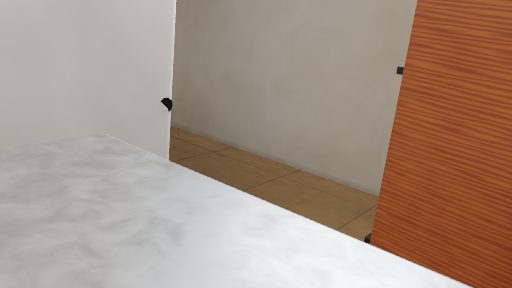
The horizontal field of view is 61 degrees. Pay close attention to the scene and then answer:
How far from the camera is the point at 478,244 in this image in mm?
1488

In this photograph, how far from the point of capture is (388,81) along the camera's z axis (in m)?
2.824

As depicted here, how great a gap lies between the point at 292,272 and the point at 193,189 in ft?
0.861

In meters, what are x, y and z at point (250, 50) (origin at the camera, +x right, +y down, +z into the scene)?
(-0.045, -0.757, 3.500)

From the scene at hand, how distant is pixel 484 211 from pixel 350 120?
1631 mm

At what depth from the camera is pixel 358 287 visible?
19.22 inches

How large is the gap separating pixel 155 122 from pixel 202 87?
2.603 metres

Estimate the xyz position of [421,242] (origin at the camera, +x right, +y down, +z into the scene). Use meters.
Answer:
(0.618, 0.368, 1.614)

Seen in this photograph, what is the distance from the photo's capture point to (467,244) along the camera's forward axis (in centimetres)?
151.1

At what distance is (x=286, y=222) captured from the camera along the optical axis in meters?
0.628

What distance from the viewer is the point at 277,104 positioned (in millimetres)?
3414

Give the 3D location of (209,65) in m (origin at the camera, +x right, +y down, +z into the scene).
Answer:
(-0.410, -0.692, 3.813)

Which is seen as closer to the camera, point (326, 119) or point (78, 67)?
point (78, 67)

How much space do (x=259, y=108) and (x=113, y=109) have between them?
92.97 inches

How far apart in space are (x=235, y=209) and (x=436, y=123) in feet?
3.607

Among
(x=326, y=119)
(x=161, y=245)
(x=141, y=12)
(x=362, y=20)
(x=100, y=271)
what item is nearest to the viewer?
(x=100, y=271)

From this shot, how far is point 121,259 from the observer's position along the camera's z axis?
1.619 feet

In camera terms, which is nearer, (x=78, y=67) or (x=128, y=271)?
(x=128, y=271)

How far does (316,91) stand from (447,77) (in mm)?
1727

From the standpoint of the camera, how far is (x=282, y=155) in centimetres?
346.2

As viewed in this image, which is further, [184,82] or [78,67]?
[184,82]

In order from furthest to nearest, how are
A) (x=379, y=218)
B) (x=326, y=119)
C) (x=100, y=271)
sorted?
1. (x=326, y=119)
2. (x=379, y=218)
3. (x=100, y=271)

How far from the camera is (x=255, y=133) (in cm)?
360.3
